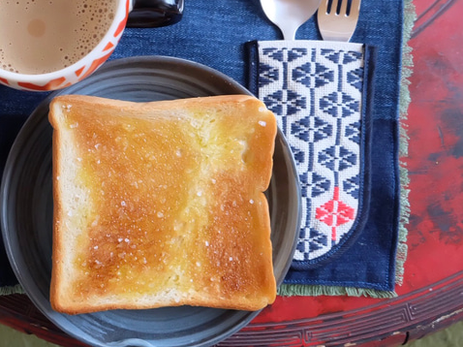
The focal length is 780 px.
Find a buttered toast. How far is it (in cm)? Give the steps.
Pixel: (162, 204)
Edges: (55, 211), (264, 196)
Span in pixels = √((264 - 55)² + (211 - 196)²) = 210 px
Actual span ≈ 11.4 cm
Distance from the camera = focal length · actual span / span in pixels = 780 · 11.4 / 210 = 42.3 cm
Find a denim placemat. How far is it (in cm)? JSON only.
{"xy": [229, 52], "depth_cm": 45.0}
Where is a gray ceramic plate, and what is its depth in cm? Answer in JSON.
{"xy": [38, 213], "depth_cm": 43.8}
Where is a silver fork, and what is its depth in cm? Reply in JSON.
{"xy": [344, 15], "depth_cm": 44.8}
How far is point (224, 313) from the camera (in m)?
0.436
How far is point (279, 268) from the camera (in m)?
0.431
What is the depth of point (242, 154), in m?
0.427
